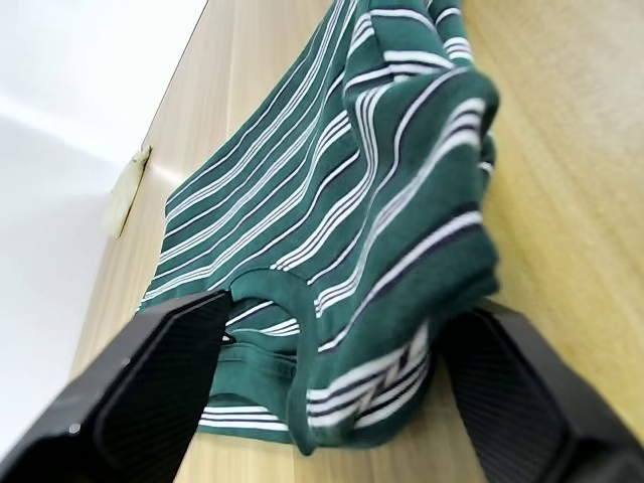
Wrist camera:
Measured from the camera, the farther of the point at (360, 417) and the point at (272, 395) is the point at (272, 395).
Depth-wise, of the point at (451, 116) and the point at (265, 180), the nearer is the point at (451, 116).
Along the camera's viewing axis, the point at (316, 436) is 7 centimetres out.
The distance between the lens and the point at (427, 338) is 6 centimetres.
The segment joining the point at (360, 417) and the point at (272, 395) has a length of 7 centimetres.
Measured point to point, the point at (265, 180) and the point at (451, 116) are 15 centimetres apart.
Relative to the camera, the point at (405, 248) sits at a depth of 6 centimetres.
